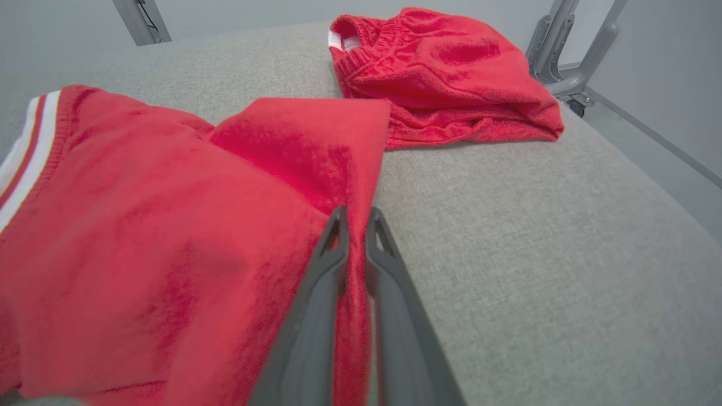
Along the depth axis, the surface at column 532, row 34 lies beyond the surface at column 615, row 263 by 61.6 cm.
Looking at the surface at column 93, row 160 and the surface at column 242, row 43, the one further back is the surface at column 242, row 43.
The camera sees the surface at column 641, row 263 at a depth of 14.2 cm.
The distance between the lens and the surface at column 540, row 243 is 14.8 cm.
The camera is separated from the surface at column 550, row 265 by 14.0 cm.
